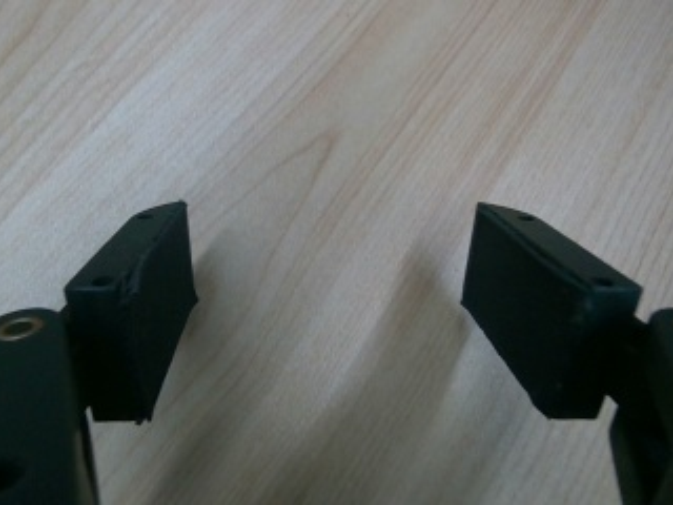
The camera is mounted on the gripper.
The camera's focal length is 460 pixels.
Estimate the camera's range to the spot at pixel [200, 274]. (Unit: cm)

I'd estimate 10.5 cm.

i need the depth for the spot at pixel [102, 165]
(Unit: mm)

Close to 108 mm.

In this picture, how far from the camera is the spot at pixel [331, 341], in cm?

10.5 cm or so.

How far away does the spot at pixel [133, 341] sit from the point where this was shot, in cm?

6.6 cm.

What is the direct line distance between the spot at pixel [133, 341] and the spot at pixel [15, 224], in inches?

Roughly 2.4 in.

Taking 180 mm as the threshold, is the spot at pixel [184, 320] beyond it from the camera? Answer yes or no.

No.

